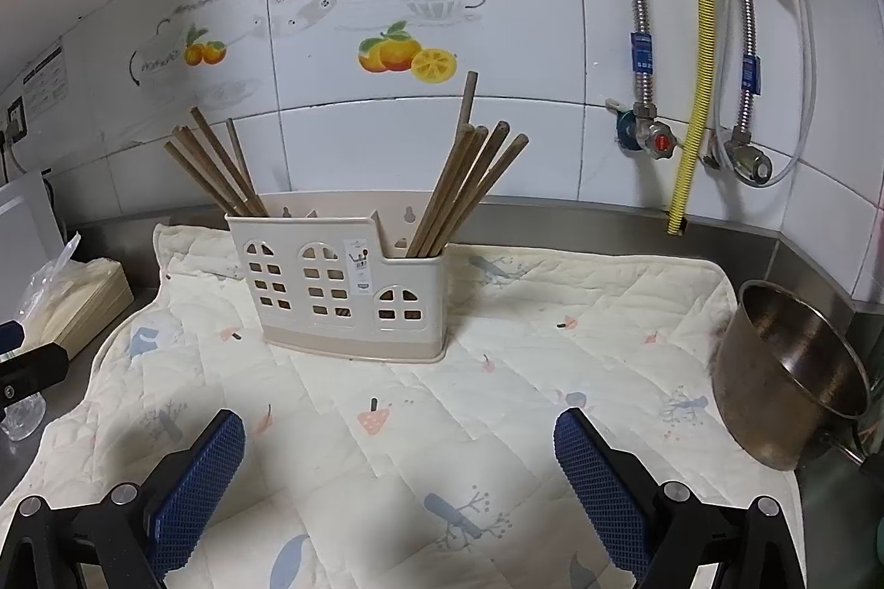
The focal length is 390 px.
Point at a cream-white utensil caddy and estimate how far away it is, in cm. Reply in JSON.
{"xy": [329, 278], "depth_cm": 31.7}
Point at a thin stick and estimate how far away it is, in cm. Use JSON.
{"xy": [451, 168], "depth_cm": 21.2}
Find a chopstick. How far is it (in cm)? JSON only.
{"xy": [183, 134], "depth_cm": 24.1}
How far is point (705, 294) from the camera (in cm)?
34.6
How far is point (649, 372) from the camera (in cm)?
30.7
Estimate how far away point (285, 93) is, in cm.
36.9
